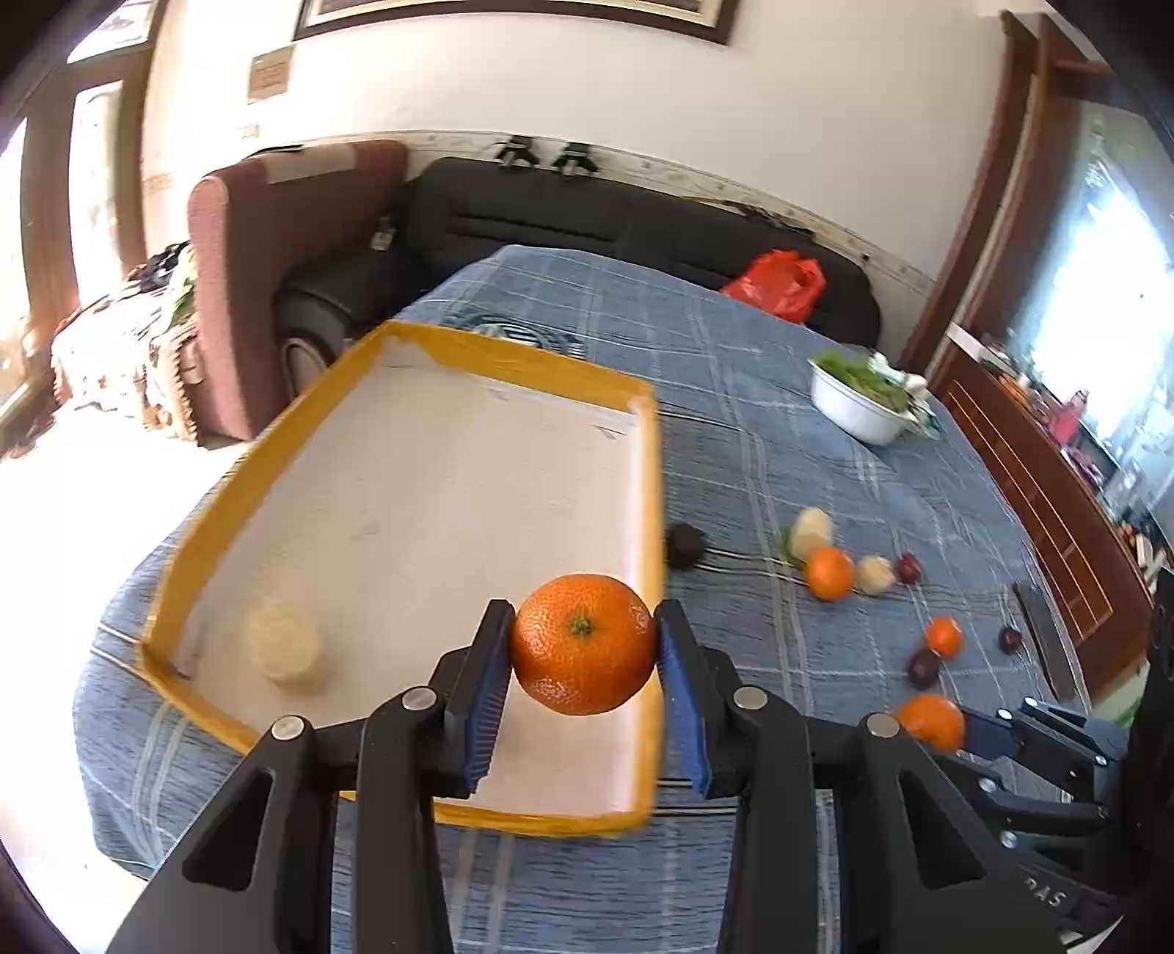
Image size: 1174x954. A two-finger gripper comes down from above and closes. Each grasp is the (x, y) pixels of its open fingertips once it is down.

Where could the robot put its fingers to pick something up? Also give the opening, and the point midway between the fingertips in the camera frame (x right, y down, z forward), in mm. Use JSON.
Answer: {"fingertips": [[253, 695], [341, 629]], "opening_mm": 57, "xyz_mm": [-131, 77, 165]}

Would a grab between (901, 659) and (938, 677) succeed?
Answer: Yes

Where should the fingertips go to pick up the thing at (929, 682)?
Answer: [[905, 644], [934, 699]]

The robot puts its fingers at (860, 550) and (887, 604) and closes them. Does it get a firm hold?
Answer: Yes

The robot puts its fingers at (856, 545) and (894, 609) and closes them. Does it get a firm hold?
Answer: Yes

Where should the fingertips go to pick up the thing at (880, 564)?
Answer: [[854, 552], [894, 599]]

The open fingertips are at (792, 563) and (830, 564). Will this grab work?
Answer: Yes

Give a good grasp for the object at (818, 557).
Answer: [[792, 516], [835, 609]]

